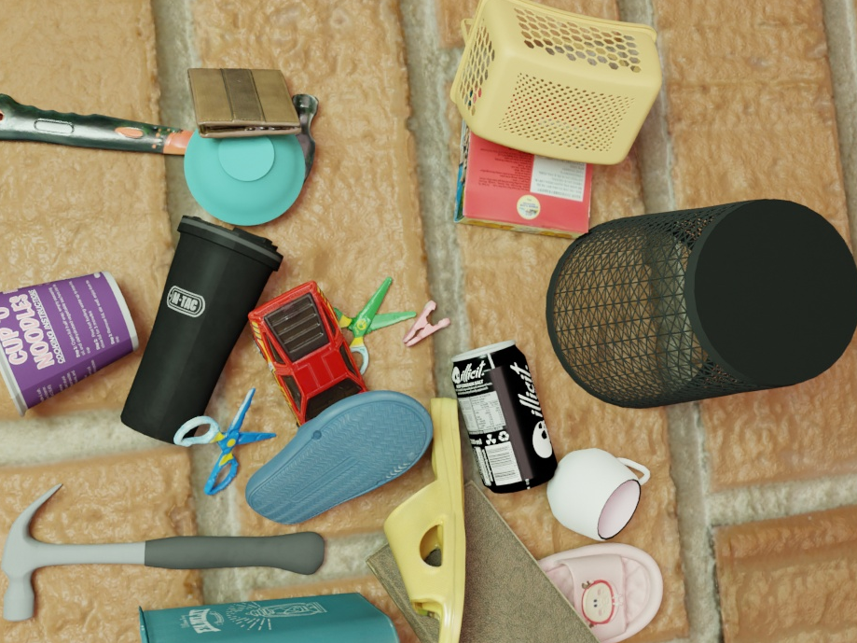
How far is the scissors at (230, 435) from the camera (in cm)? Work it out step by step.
Edges: (174, 440), (255, 390)
Actual size across the line of sight ≈ 9.4 cm
Size in the image = √((255 - 174)² + (440 - 390)²) = 95 px
Focal length ≈ 860 px
Distance from the camera = focal length × actual size / size in the image = 860 × 9.4 / 95 = 85.1 cm
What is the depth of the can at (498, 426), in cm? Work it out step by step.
Edges: (483, 347), (523, 489)
Actual size across the line of sight ≈ 15.4 cm
Size in the image = √((523 - 483)² + (489 - 347)²) = 148 px
Distance from the camera = focal length × actual size / size in the image = 860 × 15.4 / 148 = 89.5 cm
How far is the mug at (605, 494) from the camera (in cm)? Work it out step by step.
Edges: (548, 481), (631, 517)
Actual size across the line of sight ≈ 9.7 cm
Size in the image = √((631 - 548)² + (517 - 481)²) = 90 px
Distance from the camera = focal length × actual size / size in the image = 860 × 9.7 / 90 = 92.7 cm
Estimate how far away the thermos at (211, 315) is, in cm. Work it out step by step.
Edges: (234, 228), (169, 443)
Actual size across the line of sight ≈ 21.9 cm
Size in the image = √((234 - 169)² + (443 - 228)²) = 225 px
Distance from the camera = focal length × actual size / size in the image = 860 × 21.9 / 225 = 83.7 cm
